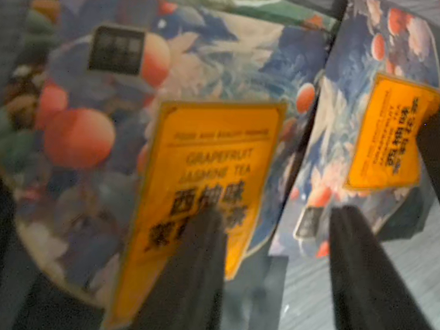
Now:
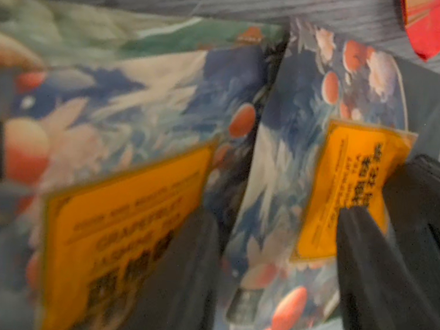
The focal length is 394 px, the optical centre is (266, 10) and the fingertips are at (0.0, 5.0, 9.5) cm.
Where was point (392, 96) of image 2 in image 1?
[428, 57]
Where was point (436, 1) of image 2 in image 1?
out of view
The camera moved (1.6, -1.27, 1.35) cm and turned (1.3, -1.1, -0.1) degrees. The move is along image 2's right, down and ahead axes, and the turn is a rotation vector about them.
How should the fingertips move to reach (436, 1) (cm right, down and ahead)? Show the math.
Same point in image 1: out of view, so can't triangulate
Estimated depth ~ 11.8 cm
Right of the camera = (x - centre x) * depth / focal length = (436 - 266) * 11.8 / 394 = 5.1 cm
Down from the camera = (y - centre y) * depth / focal length = (1 - 10) * 11.8 / 394 = -0.3 cm
Offset = (right, down, depth) - fingertips = (5.1, -0.3, 11.8) - (0.0, 5.0, 9.5) = (5.1, -5.3, 2.3) cm
Between the fingers? no
